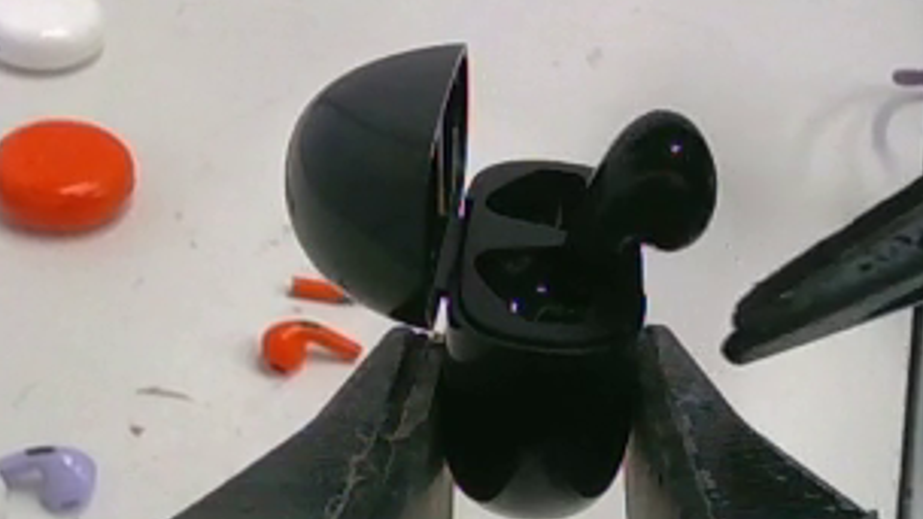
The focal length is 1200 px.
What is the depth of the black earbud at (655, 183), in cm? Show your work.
Actual size ≈ 1.3 cm
Edges: (590, 183), (715, 183)
Apparent size = 715 − 590 = 125 px
Depth = focal length × actual size ÷ apparent size = 1200 × 1.3 ÷ 125 = 12.5 cm
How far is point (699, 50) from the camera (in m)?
0.615
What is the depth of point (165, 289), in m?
0.404
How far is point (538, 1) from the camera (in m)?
0.617
